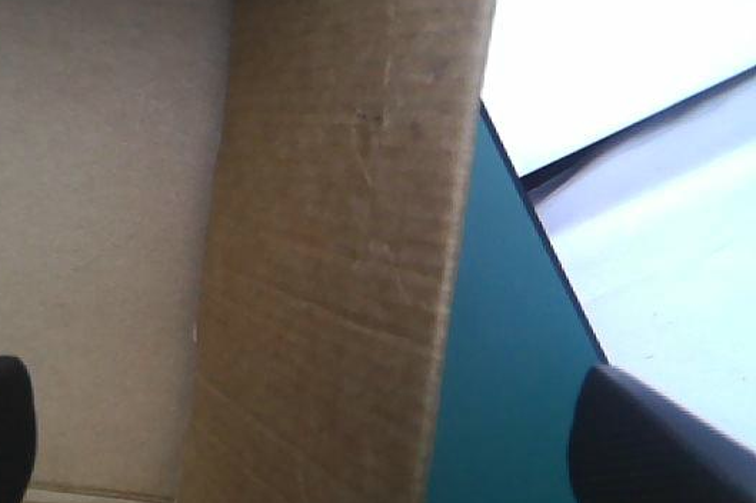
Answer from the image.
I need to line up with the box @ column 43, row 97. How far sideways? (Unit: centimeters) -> 8.4 cm to the left
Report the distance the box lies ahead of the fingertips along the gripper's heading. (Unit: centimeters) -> 12.7 cm
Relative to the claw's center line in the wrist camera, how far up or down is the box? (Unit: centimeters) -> 3.1 cm up
